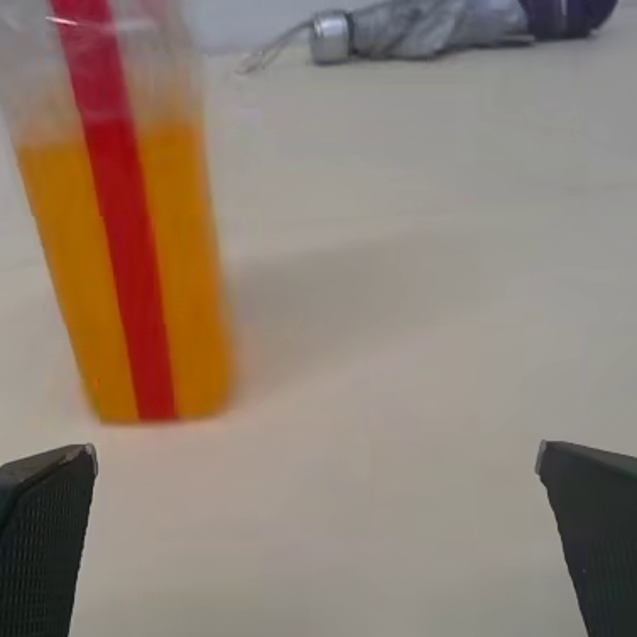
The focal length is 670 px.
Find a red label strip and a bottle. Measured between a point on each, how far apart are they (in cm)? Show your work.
Red label strip: pixel (80, 41), depth ~ 13.7 cm
Bottle: pixel (95, 80), depth ~ 14.0 cm
Offset in the image plane ~ 0.7 cm
Depth offset = 14.0 - 13.7 = 0.3 cm
Straight-line distance = sqrt(offset in the image plane**2 + depth offset**2) = sqrt(0.7**2 + 0.3**2) = 0.8 cm
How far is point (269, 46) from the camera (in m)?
0.563
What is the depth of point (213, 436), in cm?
19.0
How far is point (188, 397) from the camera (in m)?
0.190
